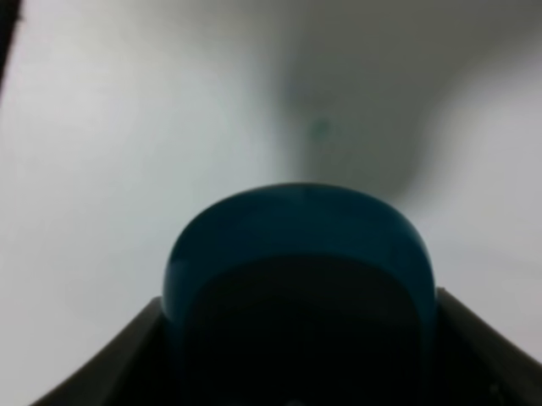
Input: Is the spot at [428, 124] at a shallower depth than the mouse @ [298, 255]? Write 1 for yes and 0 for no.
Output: 0
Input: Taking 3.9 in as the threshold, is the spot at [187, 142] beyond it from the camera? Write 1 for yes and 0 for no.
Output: 1
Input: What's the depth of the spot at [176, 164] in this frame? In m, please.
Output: 0.19 m
